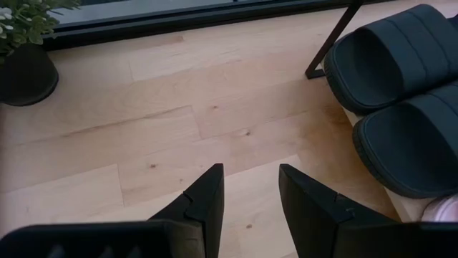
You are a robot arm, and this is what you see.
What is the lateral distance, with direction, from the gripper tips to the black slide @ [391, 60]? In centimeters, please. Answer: Close to 14.9 cm to the right.
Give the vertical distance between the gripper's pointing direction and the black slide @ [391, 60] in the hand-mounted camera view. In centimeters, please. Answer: Move 4.4 cm up.
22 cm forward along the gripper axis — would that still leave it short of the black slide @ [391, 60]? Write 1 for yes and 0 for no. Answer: 0
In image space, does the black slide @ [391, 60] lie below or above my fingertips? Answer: In the frame, the black slide @ [391, 60] is above the fingertips.
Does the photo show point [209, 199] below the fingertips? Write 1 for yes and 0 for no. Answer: 1.
